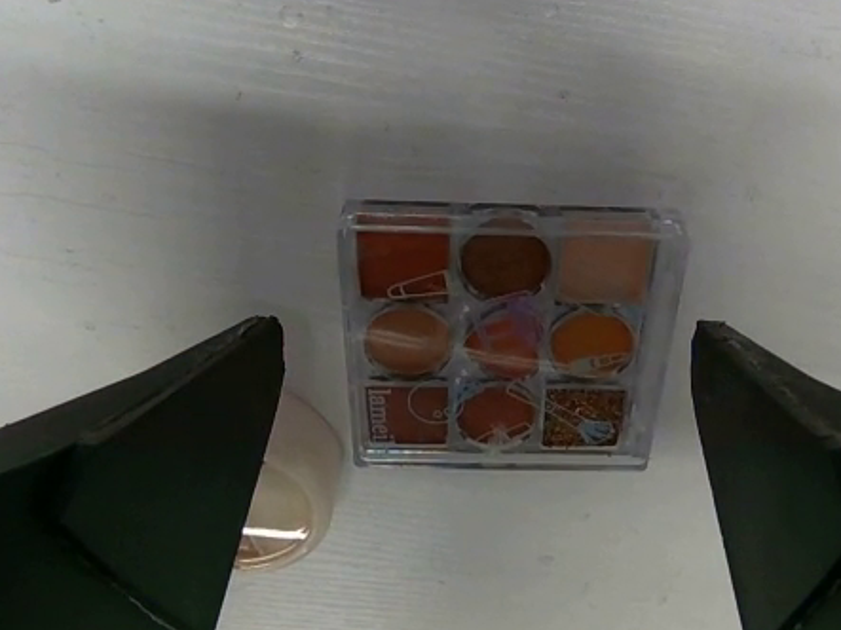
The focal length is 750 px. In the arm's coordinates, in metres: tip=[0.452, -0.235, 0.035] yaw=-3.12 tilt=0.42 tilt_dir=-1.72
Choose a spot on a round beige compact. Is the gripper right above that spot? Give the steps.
Round beige compact: pixel (283, 492)
Where the gripper would land: (481, 304)
Error right in the image ≈ -0.047 m
Error up in the image ≈ -0.046 m
Image right, in the arm's axes = (cos(yaw), sin(yaw)) = (cos(-3.12), sin(-3.12)) = (-1.000, -0.022)
Image up, in the arm's axes = (-sin(yaw), cos(yaw)) = (0.022, -1.000)
Move = error right * image right + error up * image up = -0.047 * (-1.000, -0.022) + (-0.046) * (0.022, -1.000) = (0.046, 0.047) m
Goal = tip + move = (0.452, -0.235) + (0.046, 0.047) = (0.498, -0.188) m
Distance to move = sqrt(0.046^2 + 0.047^2) = 0.066 m
Lined up (within 0.02 m)? 0.066 >= 0.02, so no
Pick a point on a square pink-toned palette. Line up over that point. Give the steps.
Square pink-toned palette: pixel (505, 336)
Where the gripper would land: (481, 304)
Error right in the image ≈ 0.005 m
Error up in the image ≈ -0.009 m
Image right, in the arm's axes = (cos(yaw), sin(yaw)) = (cos(-3.12), sin(-3.12)) = (-1.000, -0.022)
Image up, in the arm's axes = (-sin(yaw), cos(yaw)) = (0.022, -1.000)
Move = error right * image right + error up * image up = 0.005 * (-1.000, -0.022) + (-0.009) * (0.022, -1.000) = (-0.005, 0.009) m
Goal = tip + move = (0.452, -0.235) + (-0.005, 0.009) = (0.447, -0.226) m
Distance to move = sqrt((-0.005)^2 + 0.009^2) = 0.010 m
Already lined up (within 0.02 m)? 0.010 < 0.02, so yes
